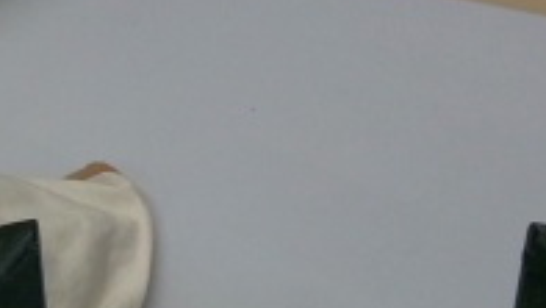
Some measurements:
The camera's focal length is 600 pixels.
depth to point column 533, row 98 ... 12.3 inches.
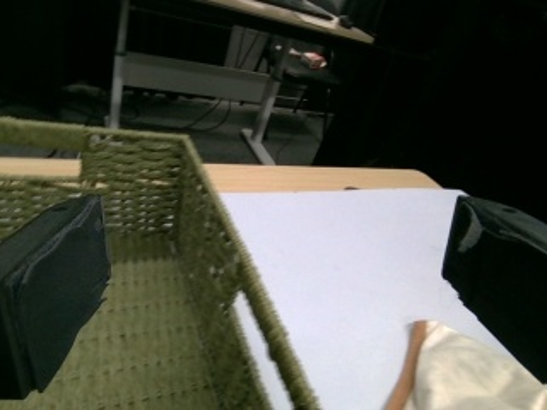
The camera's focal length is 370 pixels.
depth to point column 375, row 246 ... 19.4 inches.
